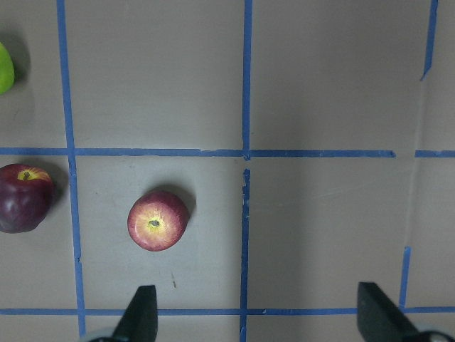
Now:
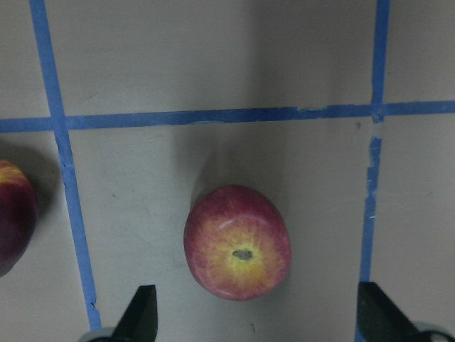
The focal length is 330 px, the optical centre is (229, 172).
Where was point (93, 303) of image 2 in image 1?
[78, 258]
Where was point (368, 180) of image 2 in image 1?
[243, 194]
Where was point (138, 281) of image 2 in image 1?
[106, 245]
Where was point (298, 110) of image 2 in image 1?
[201, 151]
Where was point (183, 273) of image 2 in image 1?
[133, 244]
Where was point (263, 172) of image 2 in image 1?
[181, 185]
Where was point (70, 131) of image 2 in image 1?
[76, 156]
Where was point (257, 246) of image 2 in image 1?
[162, 219]
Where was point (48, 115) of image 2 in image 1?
[66, 147]
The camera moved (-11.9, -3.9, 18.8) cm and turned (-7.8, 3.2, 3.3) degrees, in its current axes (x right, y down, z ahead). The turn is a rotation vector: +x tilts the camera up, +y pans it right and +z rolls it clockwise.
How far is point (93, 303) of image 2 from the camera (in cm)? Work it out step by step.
In image 1: (78, 258)
Lens distortion: small
Without the rotation = (78, 258) rotated by (7.8, -3.2, -3.3) degrees = (64, 222)
Parallax in y = 222 - 303 = -81 px
Pixels from centre = 222 - 172 = 50 px
Depth = (focal length * move down - pixels from centre * move ahead) / parallax = (330 * (-3.9) - 50 * 18.8) / (-81) = (-1287 - 940) / (-81) = -2227 / (-81) = 27.5 cm
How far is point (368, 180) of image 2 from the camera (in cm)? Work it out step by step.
In image 1: (243, 194)
Lens distortion: small
Without the rotation = (243, 194) rotated by (7.8, -3.2, -3.3) degrees = (224, 149)
Parallax in x = 224 - 368 = -144 px
Pixels from centre = 224 - 229 = -5 px
Depth = (focal length * move right - pixels from centre * move ahead) / parallax = (330 * (-11.9) - (-5) * 18.8) / (-144) = (-3927 - (-94)) / (-144) = -3833 / (-144) = 26.6 cm
